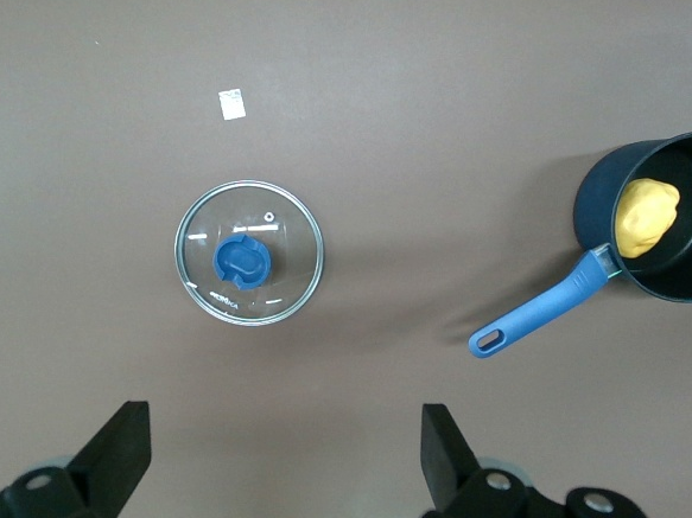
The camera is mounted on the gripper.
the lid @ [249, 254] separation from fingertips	338 mm.
